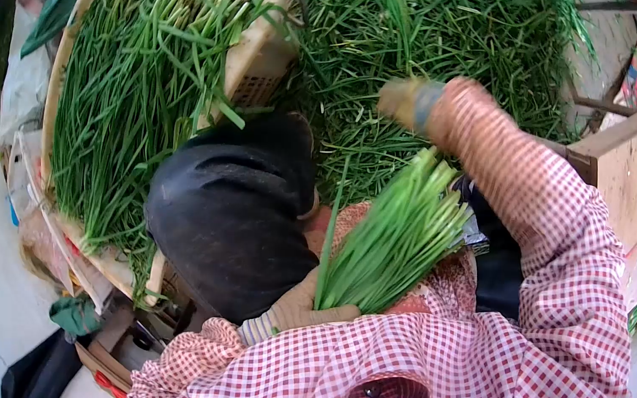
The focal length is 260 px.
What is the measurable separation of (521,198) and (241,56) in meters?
0.334

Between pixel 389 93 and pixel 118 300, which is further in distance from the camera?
pixel 118 300

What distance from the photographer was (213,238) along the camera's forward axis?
0.218 metres

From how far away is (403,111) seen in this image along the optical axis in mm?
288

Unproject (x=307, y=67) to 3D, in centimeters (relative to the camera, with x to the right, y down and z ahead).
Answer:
(-3.0, -31.1, 55.6)

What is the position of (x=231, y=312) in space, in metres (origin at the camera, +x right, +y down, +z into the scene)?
(-0.101, 0.127, 0.263)

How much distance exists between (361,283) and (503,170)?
0.620 feet

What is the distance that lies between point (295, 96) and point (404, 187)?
0.420m

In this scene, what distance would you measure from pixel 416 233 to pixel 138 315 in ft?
3.764

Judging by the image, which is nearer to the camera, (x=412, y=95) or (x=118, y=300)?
(x=412, y=95)

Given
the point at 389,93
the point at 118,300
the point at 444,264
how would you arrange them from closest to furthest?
the point at 389,93, the point at 444,264, the point at 118,300

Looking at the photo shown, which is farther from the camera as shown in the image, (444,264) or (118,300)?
(118,300)

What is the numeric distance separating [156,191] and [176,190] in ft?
0.096

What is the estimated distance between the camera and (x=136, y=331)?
0.827 meters

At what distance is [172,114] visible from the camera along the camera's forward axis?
0.324 metres

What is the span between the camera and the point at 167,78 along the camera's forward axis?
11.43 inches

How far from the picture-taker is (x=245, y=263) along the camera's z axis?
24.4 centimetres

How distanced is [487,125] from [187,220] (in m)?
0.302

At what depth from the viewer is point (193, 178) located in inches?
8.07

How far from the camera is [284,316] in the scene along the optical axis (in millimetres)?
252

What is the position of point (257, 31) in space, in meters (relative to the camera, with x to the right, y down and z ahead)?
(-0.072, -0.186, 0.241)

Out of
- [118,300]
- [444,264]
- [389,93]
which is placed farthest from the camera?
[118,300]

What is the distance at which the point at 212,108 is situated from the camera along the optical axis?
0.277 metres
